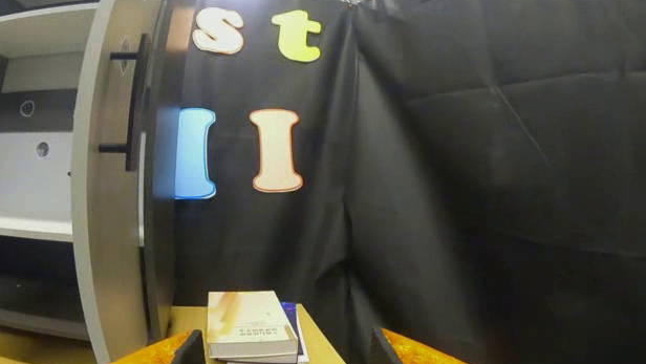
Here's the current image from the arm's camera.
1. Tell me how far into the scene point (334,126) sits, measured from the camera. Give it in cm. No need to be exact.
120
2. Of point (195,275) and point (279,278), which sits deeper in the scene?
point (279,278)
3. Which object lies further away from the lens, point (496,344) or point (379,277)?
point (379,277)
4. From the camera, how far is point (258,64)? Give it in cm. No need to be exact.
108
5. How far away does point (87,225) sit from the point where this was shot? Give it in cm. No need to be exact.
22
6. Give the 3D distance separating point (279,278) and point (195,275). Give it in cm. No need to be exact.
29
